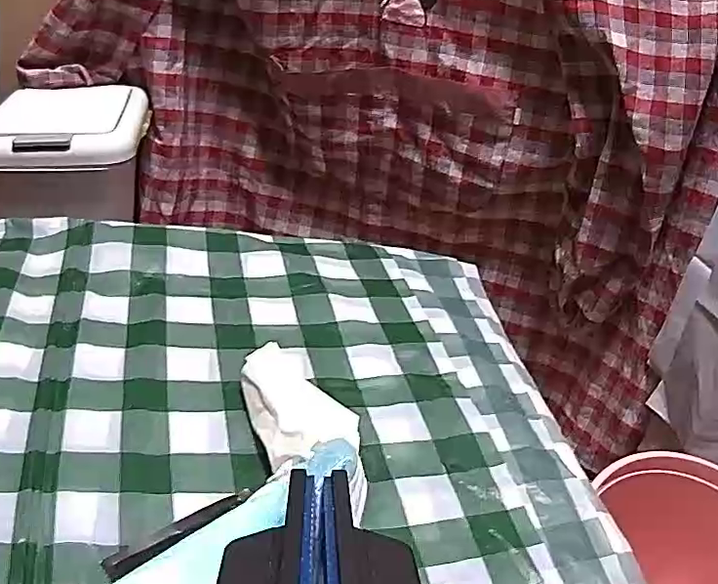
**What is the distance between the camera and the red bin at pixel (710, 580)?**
about 43.3 centimeters

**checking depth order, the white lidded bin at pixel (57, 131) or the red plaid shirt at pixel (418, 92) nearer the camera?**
the white lidded bin

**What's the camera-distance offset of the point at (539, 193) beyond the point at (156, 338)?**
about 33.1 centimeters

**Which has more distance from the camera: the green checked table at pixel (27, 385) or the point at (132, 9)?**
the point at (132, 9)

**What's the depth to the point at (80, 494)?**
about 26.7 centimeters

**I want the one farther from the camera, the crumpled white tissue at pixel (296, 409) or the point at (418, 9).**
the point at (418, 9)

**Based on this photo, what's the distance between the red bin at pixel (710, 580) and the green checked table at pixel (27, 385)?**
about 57.5 centimeters

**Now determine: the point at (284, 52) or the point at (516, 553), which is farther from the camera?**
the point at (284, 52)

